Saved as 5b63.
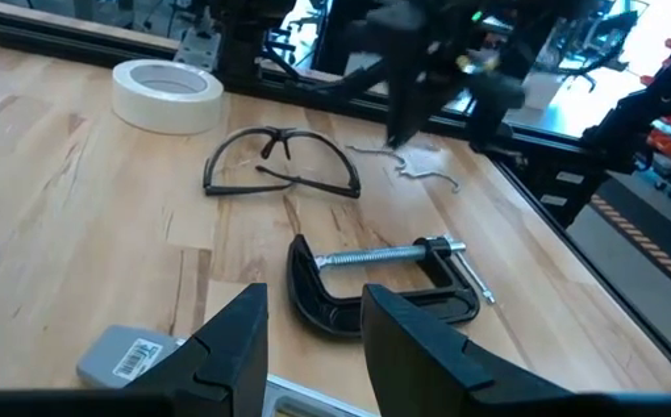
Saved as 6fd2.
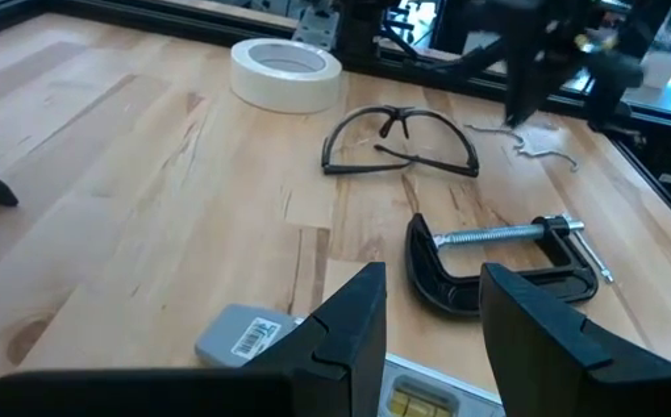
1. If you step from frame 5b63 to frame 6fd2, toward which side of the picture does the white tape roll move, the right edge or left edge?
Right edge.
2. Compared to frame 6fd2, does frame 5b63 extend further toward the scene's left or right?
Right.
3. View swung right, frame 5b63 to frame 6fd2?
No.
